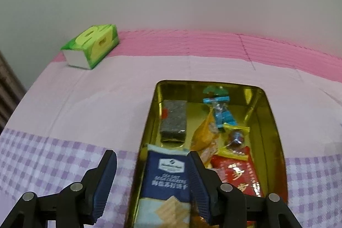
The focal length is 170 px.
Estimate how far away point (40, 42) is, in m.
0.580
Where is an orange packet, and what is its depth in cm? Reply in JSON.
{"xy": [206, 141], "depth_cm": 18.9}
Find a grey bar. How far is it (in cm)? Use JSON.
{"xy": [173, 122], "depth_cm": 23.7}
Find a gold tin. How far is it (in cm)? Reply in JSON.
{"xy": [274, 144], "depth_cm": 18.1}
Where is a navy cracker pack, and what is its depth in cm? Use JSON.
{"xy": [166, 193], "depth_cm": 16.5}
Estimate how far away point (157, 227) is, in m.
0.139
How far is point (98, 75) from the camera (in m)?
0.374
